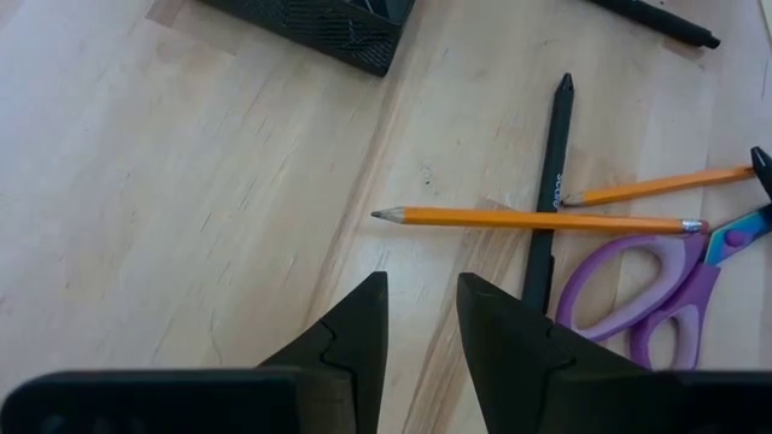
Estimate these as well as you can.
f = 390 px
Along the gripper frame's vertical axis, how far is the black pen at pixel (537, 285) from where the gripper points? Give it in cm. Down by 3.5 centimetres.
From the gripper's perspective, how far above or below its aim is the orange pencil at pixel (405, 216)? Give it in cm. Up by 0.3 centimetres.
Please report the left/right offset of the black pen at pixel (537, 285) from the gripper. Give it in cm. Right by 5.9 centimetres.
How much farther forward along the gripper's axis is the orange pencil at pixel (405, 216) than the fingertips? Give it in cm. About 5.5 centimetres.
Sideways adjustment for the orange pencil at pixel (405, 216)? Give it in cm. Left by 0.4 centimetres.
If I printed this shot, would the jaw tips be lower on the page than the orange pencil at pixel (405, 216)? Yes.
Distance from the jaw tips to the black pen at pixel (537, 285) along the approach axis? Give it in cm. About 6.6 centimetres.
